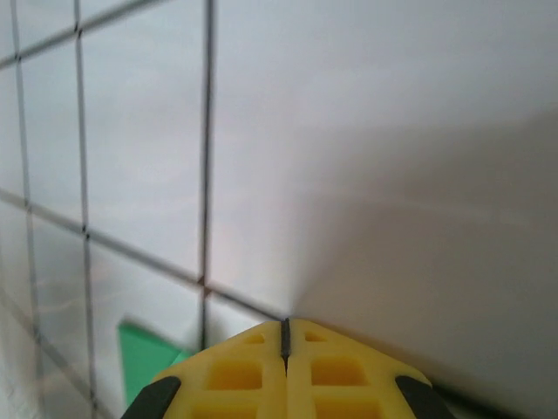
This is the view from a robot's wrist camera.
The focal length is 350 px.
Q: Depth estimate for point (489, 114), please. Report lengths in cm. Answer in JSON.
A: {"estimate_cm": 6.2}
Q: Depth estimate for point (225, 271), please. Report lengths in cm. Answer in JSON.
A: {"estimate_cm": 11.2}
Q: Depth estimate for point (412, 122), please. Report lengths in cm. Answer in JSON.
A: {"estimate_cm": 7.1}
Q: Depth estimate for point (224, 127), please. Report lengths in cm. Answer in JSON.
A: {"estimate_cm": 10.6}
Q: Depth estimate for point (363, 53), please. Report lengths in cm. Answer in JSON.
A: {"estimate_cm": 7.6}
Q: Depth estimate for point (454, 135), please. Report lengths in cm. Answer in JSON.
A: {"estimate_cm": 6.6}
